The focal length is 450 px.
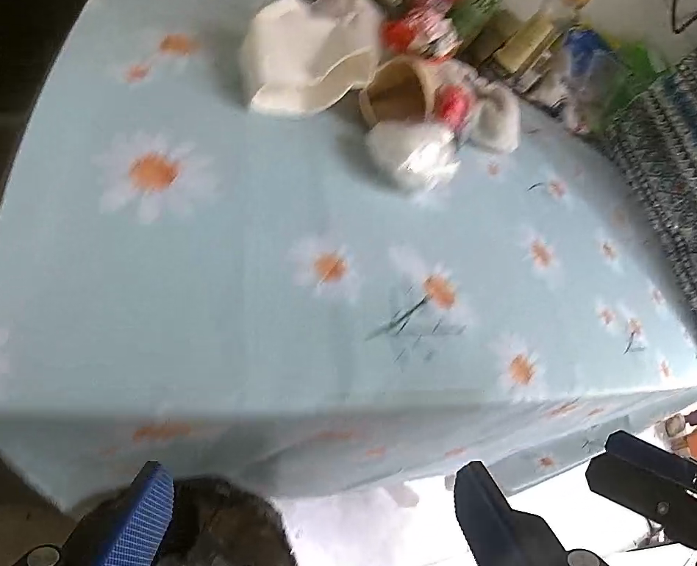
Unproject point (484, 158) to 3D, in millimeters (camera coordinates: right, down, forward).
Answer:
(127, -120, 406)

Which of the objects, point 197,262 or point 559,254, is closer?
point 197,262

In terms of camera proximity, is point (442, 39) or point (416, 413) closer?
point (416, 413)

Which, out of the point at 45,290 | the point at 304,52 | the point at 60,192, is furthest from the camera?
the point at 304,52

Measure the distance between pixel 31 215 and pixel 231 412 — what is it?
0.13m

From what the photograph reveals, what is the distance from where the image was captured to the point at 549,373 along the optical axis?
11.54 inches

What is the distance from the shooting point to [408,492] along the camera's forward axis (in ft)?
3.85

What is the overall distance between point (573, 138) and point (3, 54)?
2.544ft

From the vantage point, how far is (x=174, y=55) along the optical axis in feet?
0.89

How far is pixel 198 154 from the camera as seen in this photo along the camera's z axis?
23.1 cm

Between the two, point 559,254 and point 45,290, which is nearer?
point 45,290

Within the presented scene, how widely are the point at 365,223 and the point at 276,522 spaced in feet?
1.23

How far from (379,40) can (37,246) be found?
272mm

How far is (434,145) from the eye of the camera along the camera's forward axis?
10.98 inches

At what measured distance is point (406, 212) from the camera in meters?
0.29

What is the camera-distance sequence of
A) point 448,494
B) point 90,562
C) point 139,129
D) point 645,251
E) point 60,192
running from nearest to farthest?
point 90,562 < point 60,192 < point 139,129 < point 645,251 < point 448,494

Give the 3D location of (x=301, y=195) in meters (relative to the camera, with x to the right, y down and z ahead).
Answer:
(-0.026, -0.050, 0.253)

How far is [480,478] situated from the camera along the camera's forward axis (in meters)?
0.10

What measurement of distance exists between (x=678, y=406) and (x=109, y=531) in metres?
0.78

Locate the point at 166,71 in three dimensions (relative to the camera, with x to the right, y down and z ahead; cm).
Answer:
(-11.3, -14.2, 25.7)

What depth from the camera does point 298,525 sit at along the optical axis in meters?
0.98

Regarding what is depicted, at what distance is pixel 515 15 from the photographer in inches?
20.66

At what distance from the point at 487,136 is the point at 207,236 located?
0.29 metres
